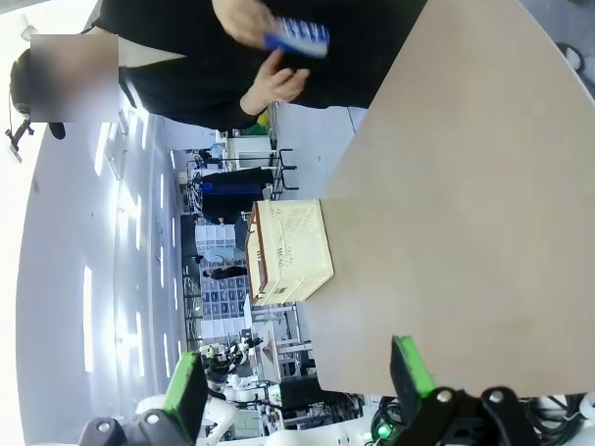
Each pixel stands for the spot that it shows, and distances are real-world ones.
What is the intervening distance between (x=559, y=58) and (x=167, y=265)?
5.84 metres

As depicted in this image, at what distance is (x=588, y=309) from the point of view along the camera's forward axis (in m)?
0.27

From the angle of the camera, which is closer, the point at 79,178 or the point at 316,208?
the point at 316,208

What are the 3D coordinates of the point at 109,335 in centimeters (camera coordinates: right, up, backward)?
(-210.3, -124.0, -340.9)

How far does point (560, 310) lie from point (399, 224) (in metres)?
0.38

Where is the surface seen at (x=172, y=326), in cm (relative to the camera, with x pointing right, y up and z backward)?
(-206.0, -168.9, -536.1)

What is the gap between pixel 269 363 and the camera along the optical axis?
3023 millimetres

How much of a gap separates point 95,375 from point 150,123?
156.04 inches

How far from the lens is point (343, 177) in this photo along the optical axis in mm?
914

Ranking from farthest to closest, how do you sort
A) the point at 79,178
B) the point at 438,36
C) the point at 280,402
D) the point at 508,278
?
the point at 79,178 > the point at 280,402 > the point at 438,36 > the point at 508,278

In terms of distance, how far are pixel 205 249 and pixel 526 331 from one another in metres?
5.39

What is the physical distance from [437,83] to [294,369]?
3.86m

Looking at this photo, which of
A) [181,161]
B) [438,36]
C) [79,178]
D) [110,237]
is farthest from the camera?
[181,161]

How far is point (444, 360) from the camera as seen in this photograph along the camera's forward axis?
52.6 cm

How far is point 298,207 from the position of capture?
1091mm

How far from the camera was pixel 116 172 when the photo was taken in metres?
4.09

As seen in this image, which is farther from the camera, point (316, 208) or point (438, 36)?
point (316, 208)

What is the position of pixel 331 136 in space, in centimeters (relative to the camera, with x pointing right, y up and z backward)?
(35.1, 88.7, -354.4)

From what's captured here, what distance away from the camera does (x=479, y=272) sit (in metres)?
0.45

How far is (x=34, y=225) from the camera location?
2404mm

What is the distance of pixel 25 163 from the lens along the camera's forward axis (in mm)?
2217

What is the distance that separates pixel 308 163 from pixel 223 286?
7.723 ft

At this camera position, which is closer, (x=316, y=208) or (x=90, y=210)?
(x=316, y=208)
